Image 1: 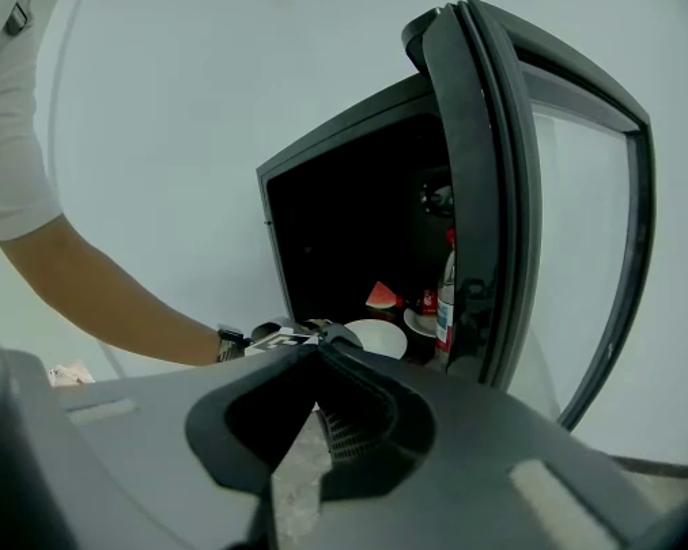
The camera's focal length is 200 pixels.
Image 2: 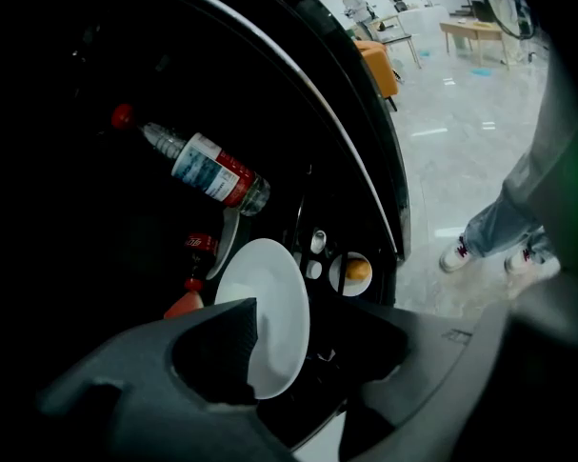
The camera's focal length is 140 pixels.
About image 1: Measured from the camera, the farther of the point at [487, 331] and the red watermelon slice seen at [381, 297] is the red watermelon slice seen at [381, 297].
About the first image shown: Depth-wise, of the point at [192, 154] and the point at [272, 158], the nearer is the point at [272, 158].
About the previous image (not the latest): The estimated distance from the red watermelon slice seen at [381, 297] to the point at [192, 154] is 66.9 centimetres.
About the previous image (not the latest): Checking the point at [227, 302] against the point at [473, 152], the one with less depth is the point at [473, 152].
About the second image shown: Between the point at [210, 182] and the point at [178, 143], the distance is 5.6 centimetres.
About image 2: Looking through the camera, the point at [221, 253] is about 23.1 centimetres away.
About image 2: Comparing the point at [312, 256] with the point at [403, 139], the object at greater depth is the point at [403, 139].
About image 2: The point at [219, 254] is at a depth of 23.6 centimetres.
